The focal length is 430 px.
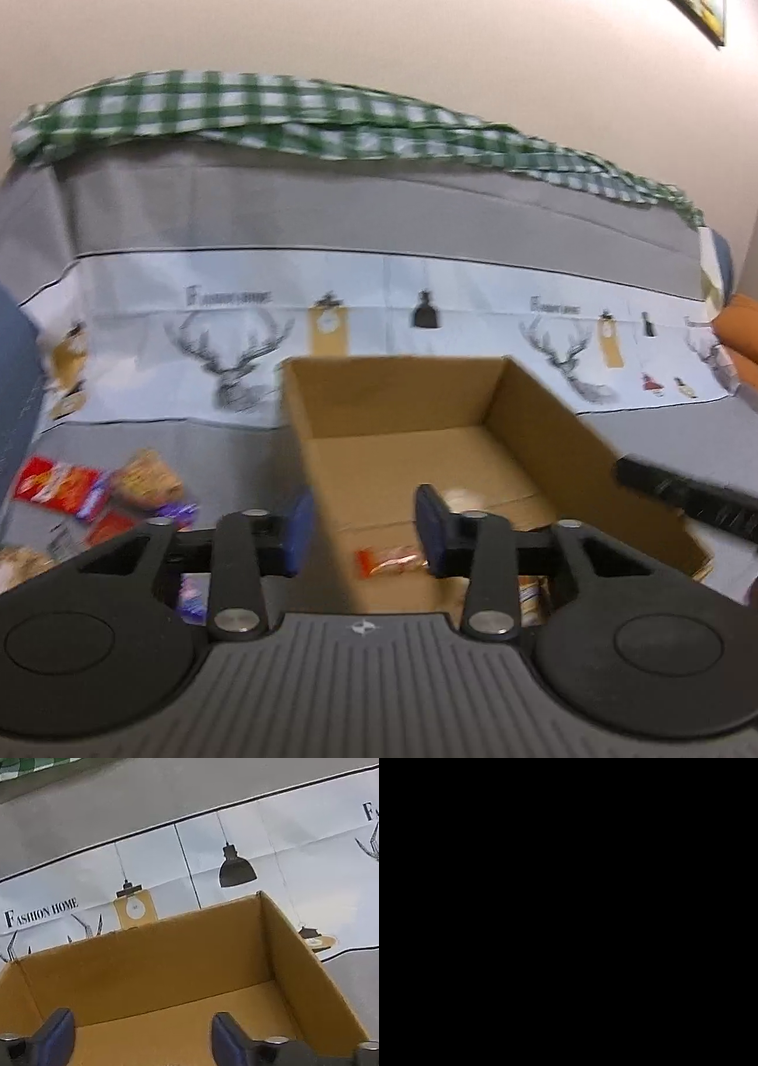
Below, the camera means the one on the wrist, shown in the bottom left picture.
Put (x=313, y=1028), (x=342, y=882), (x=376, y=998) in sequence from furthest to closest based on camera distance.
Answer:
1. (x=342, y=882)
2. (x=376, y=998)
3. (x=313, y=1028)

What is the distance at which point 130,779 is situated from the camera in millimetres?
659

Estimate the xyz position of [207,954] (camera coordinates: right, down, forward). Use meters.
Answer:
(0.018, 0.044, 0.443)

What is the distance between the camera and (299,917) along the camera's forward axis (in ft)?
2.02

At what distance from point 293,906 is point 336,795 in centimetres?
19.8

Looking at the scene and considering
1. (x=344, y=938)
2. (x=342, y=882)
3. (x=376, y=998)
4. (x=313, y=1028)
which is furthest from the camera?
(x=342, y=882)

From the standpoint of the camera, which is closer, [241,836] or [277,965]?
[277,965]

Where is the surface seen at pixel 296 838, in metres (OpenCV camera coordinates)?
(0.168, -0.114, 0.655)

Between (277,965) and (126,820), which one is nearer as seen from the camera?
(277,965)

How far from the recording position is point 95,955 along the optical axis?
0.44 meters

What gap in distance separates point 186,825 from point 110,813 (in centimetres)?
12.3

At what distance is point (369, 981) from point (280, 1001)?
0.398 ft

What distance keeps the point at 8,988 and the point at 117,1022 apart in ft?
0.41

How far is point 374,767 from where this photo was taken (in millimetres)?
647

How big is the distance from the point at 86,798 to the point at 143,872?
152 millimetres

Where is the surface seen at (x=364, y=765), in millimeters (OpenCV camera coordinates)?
(296, -243, 649)

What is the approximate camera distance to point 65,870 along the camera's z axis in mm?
676

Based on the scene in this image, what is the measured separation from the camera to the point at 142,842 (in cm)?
66.8

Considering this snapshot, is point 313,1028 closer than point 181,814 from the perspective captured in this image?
Yes

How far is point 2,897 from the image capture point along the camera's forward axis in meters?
0.68

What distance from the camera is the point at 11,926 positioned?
0.68m

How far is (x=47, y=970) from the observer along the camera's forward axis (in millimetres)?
440

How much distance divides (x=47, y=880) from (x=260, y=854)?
1.132ft
